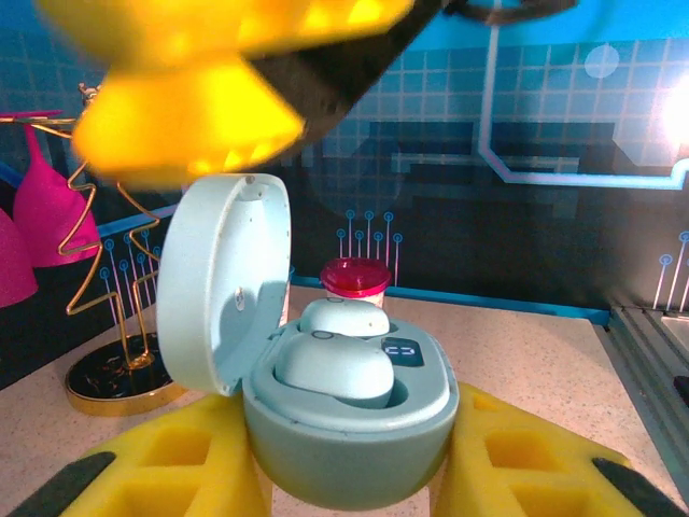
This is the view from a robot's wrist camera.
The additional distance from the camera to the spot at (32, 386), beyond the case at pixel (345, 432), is 436 millimeters.
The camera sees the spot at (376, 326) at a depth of 92 millimeters.
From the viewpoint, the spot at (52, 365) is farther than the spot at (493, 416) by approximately 466 millimeters.
